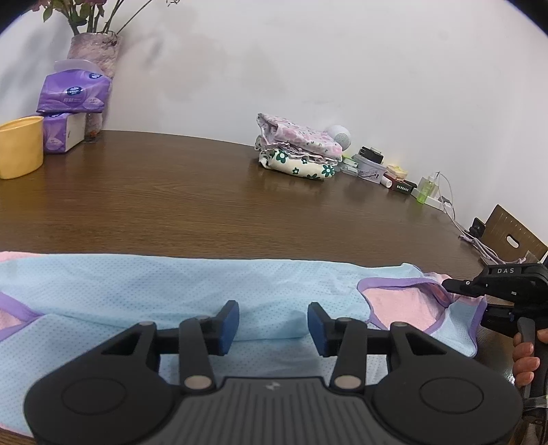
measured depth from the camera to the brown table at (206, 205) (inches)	11.8
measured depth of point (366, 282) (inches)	9.5
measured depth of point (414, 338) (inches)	3.1
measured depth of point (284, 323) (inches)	6.6
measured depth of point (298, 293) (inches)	7.7
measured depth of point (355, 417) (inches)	1.8
